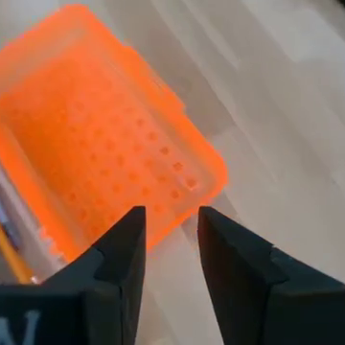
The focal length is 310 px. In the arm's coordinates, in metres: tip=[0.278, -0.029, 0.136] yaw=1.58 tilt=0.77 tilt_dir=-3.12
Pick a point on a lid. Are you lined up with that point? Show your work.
Lid: at (99, 164)
Spot straight below the gripper: (160, 270)
Error right in the image ≈ -0.054 m
Error up in the image ≈ 0.090 m
Image right, in the arm's axes = (cos(yaw), sin(yaw)) = (cos(1.58), sin(1.58)) = (-0.009, 1.000)
Image up, in the arm's axes = (-sin(yaw), cos(yaw)) = (-1.000, -0.009)
Move = error right × image right + error up × image up = -0.054 × (-0.009, 1.000) + 0.090 × (-1.000, -0.009) = (-0.090, -0.055) m
Goal = tip + move = (0.278, -0.029) + (-0.090, -0.055) = (0.188, -0.084) m
Distance to move = √((-0.090)² + (-0.055)²) = 0.105 m
Lined up (within 0.02 m)? 0.105 ≥ 0.02, so no
